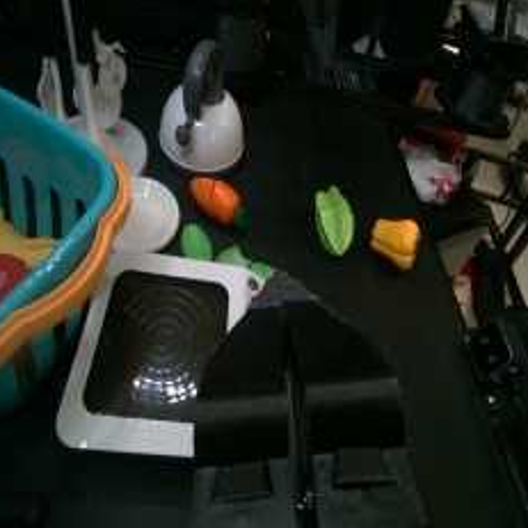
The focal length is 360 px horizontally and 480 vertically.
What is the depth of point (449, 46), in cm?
81.7
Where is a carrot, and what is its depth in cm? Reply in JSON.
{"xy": [218, 200], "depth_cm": 42.7}
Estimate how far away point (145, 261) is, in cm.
35.0
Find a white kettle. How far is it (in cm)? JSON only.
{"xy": [202, 131], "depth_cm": 46.0}
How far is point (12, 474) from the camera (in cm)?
26.1
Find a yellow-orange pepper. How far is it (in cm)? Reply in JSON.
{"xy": [396, 243], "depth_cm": 43.4}
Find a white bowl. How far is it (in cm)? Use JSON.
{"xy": [154, 213], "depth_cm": 42.2}
